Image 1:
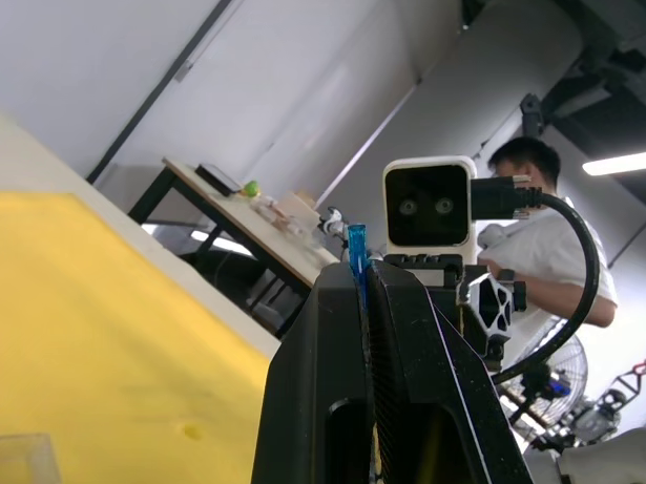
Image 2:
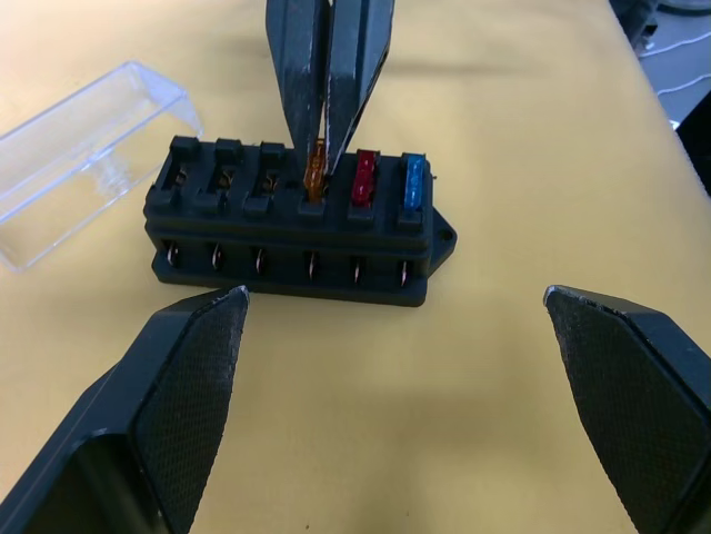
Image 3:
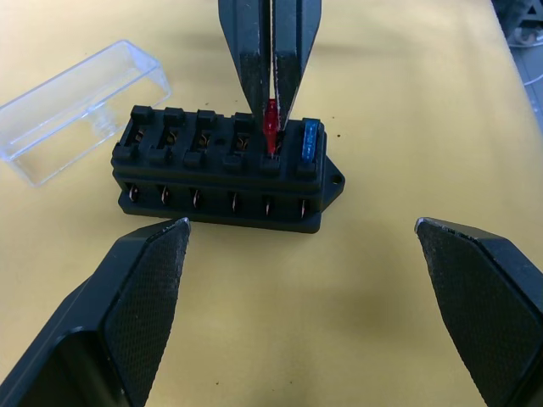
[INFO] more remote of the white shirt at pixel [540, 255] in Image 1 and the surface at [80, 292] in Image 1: the white shirt at pixel [540, 255] in Image 1
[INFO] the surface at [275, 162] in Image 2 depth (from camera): 0.141 metres
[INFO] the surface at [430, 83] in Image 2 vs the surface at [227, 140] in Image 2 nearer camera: the surface at [227, 140] in Image 2
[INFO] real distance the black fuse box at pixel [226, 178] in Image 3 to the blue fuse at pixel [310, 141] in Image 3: 0.036 metres
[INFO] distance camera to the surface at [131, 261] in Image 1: 0.551 metres
